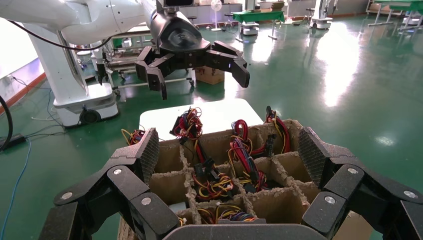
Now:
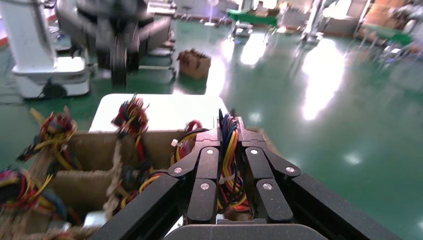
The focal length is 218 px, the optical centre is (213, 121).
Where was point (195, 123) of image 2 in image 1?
[240, 123]
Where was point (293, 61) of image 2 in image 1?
[305, 51]
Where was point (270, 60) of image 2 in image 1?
[281, 54]
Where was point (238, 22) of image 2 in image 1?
[244, 22]
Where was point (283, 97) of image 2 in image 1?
[301, 89]
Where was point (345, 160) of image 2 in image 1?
[379, 141]
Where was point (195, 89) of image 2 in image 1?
[214, 94]
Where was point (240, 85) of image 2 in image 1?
[257, 83]
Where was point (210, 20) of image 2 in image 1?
[216, 26]
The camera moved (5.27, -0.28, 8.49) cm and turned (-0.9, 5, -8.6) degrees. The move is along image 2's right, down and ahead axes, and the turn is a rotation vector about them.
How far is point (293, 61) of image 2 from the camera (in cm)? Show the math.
In image 1: (305, 51)
Lens distortion: small
With the camera's turn undone = (305, 51) rotated by (0.9, -5, 8.6) degrees = (293, 62)
Shift in y = 62 - 61 = 1 px, too small to triangulate
Depth ~ 459.1 cm
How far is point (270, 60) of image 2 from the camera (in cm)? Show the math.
In image 1: (281, 54)
Lens distortion: small
With the camera's turn undone = (281, 54) rotated by (0.9, -5, 8.6) degrees = (270, 61)
Shift in y = 61 - 60 = 1 px, too small to triangulate
Depth ~ 439.9 cm
